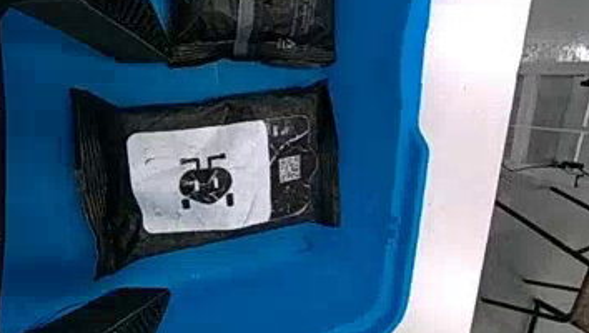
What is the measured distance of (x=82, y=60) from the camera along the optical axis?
0.170m

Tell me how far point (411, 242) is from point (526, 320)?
2490 mm

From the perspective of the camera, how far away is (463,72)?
0.286 metres

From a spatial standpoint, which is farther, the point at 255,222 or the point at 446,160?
the point at 446,160

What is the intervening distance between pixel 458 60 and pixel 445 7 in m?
0.043

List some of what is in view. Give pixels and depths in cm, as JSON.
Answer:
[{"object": "labelled packet", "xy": [202, 177], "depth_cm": 18.4}]

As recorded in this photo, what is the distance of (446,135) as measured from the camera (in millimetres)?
296

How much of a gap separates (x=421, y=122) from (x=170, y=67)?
188 millimetres

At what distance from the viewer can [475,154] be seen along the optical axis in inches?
12.56

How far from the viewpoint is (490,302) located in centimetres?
177.7

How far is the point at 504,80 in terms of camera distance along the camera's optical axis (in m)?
0.313

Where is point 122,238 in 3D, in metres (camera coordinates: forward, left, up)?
(0.178, 0.084, -0.036)

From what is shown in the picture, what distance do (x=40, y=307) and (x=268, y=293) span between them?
0.389ft

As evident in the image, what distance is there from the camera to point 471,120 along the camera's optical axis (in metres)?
0.306

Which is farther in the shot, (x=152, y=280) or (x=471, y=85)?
(x=471, y=85)

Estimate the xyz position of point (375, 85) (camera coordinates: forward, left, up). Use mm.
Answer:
(191, -43, 43)

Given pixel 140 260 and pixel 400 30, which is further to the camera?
pixel 140 260

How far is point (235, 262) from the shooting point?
0.766ft
